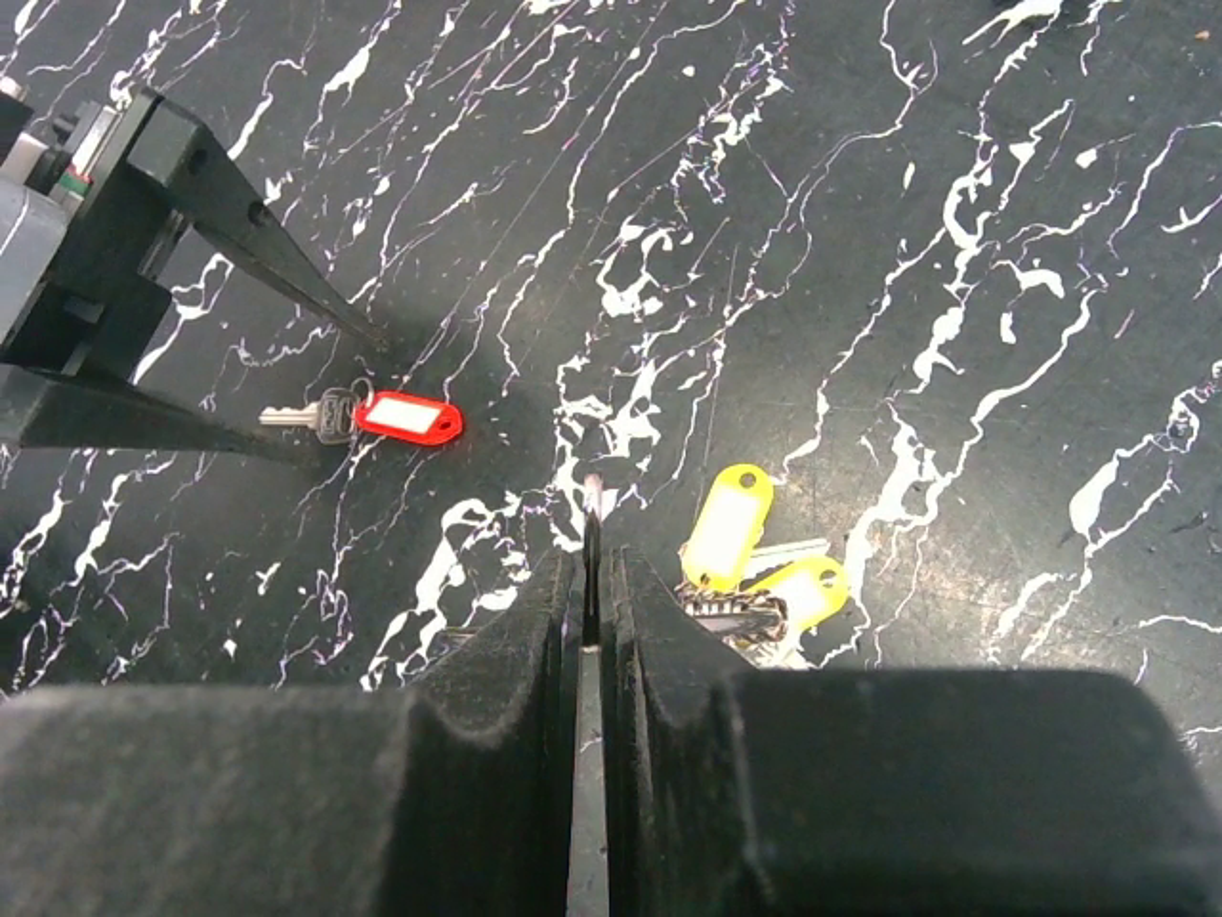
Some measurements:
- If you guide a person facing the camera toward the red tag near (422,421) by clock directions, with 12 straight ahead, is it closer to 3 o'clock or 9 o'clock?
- 3 o'clock
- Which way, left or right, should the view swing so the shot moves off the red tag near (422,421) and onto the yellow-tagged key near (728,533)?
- right
